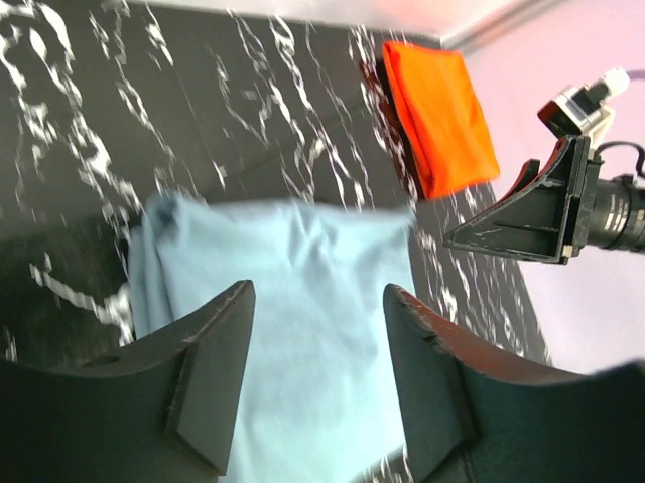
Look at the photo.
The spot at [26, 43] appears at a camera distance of 22cm.
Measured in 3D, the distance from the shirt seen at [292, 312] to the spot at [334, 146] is 18cm.
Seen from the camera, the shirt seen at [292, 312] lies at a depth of 30cm.
